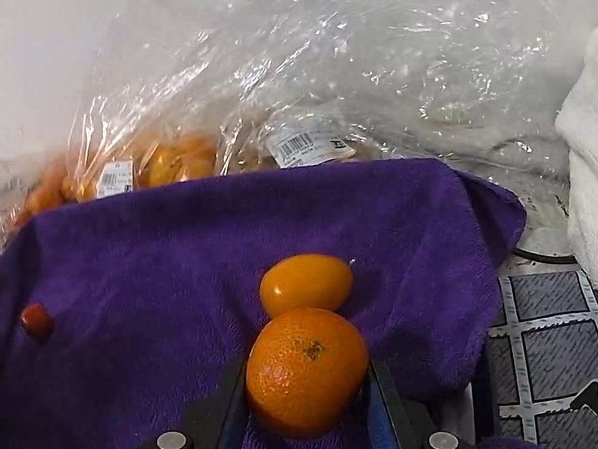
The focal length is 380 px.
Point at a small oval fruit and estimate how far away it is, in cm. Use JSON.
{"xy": [306, 284], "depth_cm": 15.9}
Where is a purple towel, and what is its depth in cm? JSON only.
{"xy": [177, 285], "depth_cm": 21.2}
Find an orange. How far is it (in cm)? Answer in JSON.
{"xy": [307, 372], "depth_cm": 9.9}
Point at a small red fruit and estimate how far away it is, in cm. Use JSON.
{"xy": [36, 320], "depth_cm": 19.5}
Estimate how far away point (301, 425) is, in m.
0.10
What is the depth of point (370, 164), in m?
0.20
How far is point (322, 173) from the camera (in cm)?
20.7
